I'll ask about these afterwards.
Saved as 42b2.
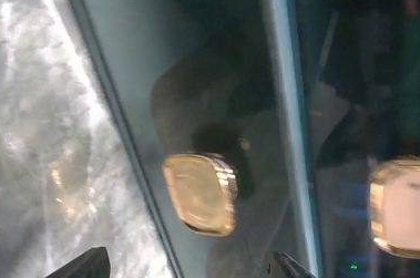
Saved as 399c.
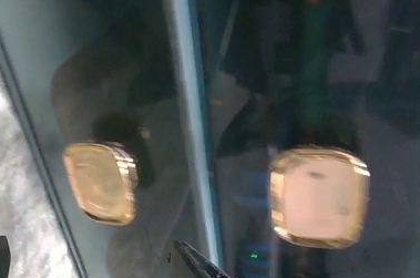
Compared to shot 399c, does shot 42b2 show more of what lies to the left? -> Yes
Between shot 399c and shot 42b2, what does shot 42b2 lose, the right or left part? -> Right
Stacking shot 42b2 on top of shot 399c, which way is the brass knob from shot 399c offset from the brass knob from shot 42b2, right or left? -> Left
